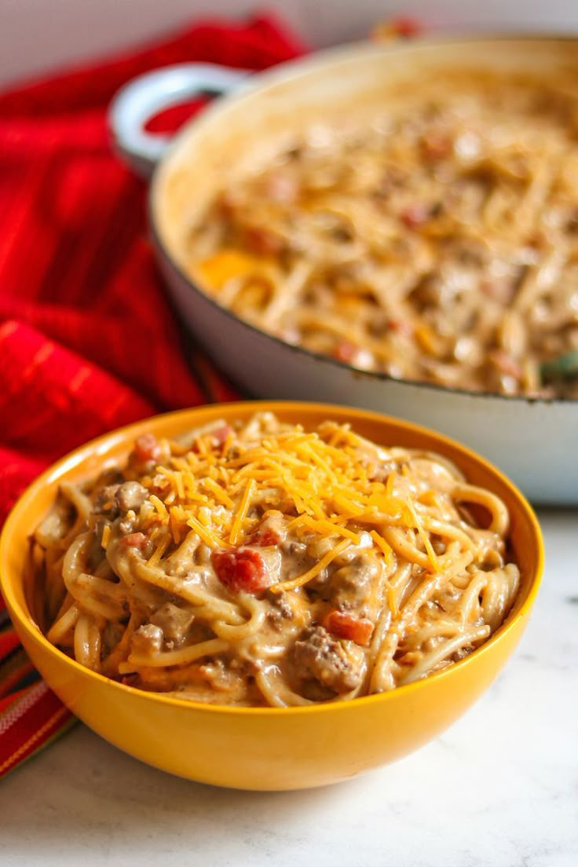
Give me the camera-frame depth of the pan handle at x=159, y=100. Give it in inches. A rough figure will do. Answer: Roughly 28 in.
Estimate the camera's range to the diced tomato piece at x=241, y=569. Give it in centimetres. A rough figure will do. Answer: The depth is 45 cm.
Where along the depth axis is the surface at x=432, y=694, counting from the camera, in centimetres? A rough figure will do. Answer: Close to 43 cm.
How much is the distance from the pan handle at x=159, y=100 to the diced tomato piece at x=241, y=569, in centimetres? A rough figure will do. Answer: Best guess: 33 cm.
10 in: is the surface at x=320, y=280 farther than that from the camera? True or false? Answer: true
